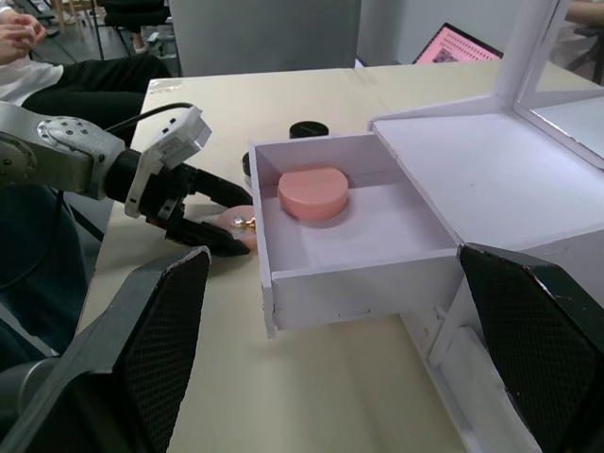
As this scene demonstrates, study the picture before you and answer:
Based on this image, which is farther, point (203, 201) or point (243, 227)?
point (203, 201)

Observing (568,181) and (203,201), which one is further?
(203,201)

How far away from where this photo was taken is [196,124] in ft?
0.988

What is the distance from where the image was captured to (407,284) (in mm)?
194

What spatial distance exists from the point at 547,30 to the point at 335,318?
27.3 centimetres

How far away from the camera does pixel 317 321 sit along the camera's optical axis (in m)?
0.199

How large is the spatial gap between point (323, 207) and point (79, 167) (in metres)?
0.207

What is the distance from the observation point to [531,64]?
300 millimetres

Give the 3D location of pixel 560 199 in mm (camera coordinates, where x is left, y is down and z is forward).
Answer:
(-160, -17, 226)

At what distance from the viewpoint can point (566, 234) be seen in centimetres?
18.7

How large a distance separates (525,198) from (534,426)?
188mm

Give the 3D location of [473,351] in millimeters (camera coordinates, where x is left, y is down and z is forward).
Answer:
(-100, 73, 214)

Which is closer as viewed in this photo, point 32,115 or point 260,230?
point 260,230

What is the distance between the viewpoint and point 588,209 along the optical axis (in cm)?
21.9

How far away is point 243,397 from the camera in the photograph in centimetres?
24.8

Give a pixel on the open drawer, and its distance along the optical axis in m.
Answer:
[354, 247], 0.248 m

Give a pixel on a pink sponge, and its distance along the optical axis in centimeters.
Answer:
(314, 192), 27.1 centimeters

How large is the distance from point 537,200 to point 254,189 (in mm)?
175

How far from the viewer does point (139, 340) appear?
61 mm
